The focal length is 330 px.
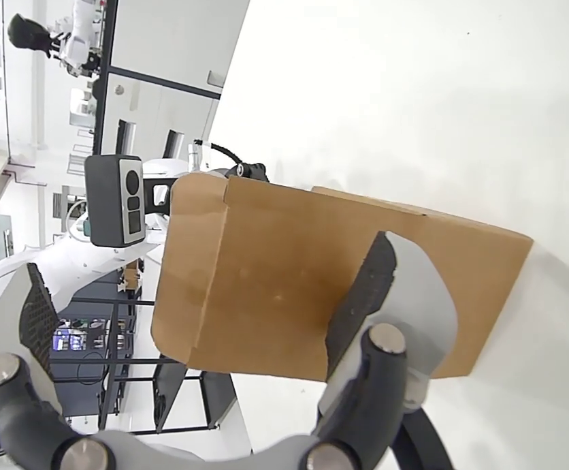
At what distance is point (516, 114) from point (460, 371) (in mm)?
139

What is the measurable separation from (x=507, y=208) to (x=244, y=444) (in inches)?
62.52

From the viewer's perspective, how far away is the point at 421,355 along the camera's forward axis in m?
0.09

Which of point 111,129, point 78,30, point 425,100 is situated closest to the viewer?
point 425,100

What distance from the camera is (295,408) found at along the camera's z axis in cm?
31.3

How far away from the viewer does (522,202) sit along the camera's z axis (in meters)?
0.19

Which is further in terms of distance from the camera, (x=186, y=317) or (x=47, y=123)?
(x=47, y=123)

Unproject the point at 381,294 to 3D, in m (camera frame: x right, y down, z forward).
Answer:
(0.024, 0.016, 0.092)

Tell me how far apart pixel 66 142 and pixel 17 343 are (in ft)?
21.24

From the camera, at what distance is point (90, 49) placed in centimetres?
155.0

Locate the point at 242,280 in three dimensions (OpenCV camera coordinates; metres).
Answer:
(-0.017, 0.017, 0.122)

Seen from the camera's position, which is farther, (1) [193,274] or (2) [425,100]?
(2) [425,100]

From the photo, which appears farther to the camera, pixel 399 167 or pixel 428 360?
pixel 399 167

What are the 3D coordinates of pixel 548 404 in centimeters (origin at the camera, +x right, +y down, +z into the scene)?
(12.0, 7.7, 16.2)

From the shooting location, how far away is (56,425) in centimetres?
5.6

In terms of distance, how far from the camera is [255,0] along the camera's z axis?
0.52 meters

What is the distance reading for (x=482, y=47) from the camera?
0.692ft

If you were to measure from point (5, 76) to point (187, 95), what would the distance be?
5.71 meters

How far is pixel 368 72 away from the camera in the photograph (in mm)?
292

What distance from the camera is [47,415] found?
0.06 metres

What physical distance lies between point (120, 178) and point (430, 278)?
20.9 cm

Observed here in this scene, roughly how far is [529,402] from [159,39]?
855 mm

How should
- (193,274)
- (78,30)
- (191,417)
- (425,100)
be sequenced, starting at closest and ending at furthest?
(193,274) → (425,100) → (78,30) → (191,417)
